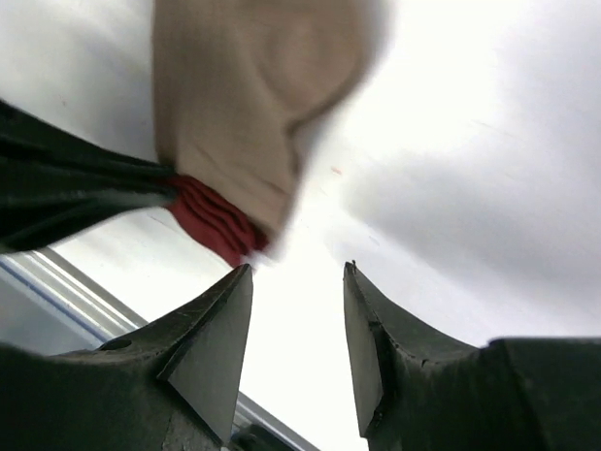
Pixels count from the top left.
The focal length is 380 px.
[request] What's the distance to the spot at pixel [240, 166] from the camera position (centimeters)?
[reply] about 19.0 cm
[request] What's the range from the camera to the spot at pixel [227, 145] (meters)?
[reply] about 0.186 m
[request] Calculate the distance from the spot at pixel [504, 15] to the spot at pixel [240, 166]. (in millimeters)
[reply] about 124 mm
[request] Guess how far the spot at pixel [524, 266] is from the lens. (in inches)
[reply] about 6.4 in
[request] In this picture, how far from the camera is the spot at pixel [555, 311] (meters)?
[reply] about 0.168 m
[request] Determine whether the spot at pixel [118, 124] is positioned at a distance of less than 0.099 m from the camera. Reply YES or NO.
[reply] NO
